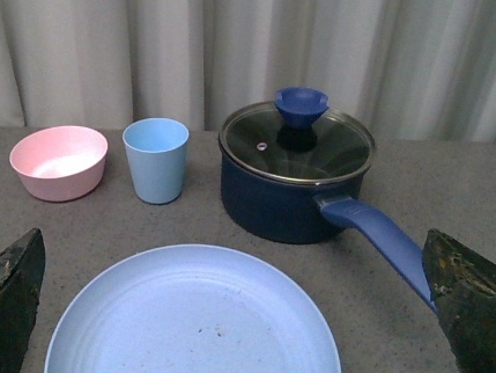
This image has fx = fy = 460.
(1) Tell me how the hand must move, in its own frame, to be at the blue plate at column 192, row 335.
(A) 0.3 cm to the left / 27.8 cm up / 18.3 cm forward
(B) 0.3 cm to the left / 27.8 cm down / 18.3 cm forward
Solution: B
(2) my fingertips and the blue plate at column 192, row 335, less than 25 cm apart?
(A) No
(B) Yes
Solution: A
